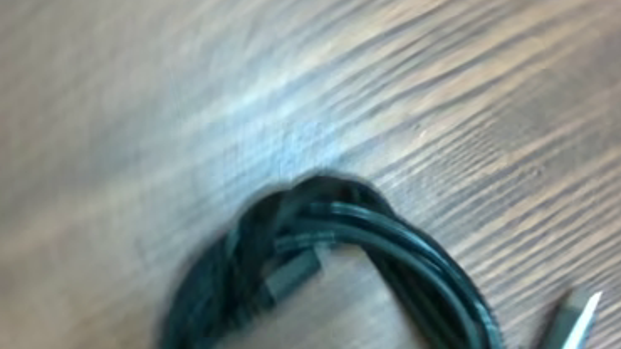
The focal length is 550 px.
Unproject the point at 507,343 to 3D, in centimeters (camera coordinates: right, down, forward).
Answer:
(6.6, 5.7, 18.2)

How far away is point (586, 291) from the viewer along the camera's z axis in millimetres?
187

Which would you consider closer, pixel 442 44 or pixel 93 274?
pixel 93 274

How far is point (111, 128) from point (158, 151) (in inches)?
0.72

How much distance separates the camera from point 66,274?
17.6cm

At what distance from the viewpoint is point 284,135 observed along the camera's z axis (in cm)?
18.8

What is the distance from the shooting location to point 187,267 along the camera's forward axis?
0.588 feet

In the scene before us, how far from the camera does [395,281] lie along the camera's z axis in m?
0.18

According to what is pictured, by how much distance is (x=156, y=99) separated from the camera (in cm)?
18.7

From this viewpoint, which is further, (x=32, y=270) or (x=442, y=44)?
(x=442, y=44)

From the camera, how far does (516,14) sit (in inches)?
7.90

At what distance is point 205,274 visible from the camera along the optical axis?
179mm

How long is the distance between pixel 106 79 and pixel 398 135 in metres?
0.10

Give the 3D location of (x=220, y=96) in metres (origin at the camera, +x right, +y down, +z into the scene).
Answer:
(-0.031, -0.027, 0.189)

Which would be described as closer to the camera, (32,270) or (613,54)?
(32,270)

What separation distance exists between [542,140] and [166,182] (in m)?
0.13

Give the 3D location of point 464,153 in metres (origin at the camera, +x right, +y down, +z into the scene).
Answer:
(0.052, -0.007, 0.192)

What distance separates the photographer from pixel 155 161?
7.25 inches

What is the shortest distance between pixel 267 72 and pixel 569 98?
0.347 ft

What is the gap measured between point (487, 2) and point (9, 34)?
16.9cm

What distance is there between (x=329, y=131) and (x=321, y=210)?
2.8 cm
